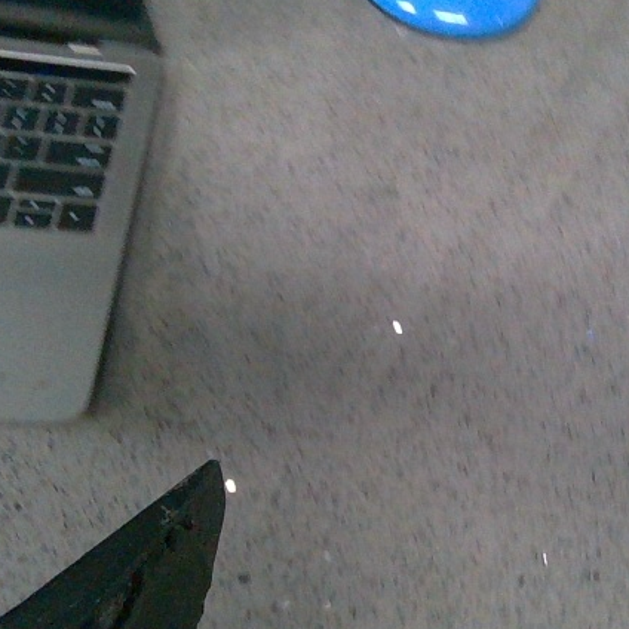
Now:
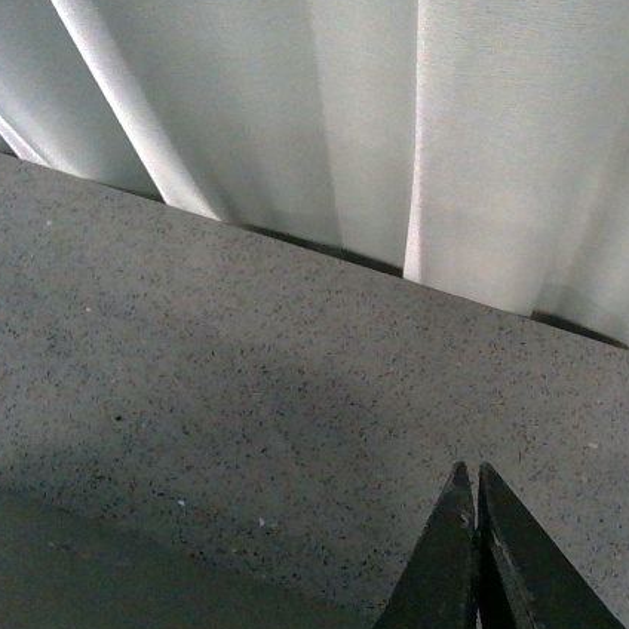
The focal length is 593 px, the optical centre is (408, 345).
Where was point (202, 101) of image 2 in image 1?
out of view
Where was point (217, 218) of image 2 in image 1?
out of view
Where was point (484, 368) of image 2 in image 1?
out of view
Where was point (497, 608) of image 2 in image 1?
on the gripper
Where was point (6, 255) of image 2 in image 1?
out of view
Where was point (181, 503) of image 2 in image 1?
out of view
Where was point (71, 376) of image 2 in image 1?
out of view
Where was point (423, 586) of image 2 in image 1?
on the gripper
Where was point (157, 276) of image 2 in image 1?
out of view
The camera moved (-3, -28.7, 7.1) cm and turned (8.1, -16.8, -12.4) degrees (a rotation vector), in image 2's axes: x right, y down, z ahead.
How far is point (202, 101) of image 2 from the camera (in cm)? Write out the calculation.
Same point in image 1: out of view, so can't triangulate
Depth by eye: about 36.5 cm
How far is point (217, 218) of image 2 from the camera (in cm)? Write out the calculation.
Same point in image 1: out of view, so can't triangulate
Depth by eye: about 44.2 cm
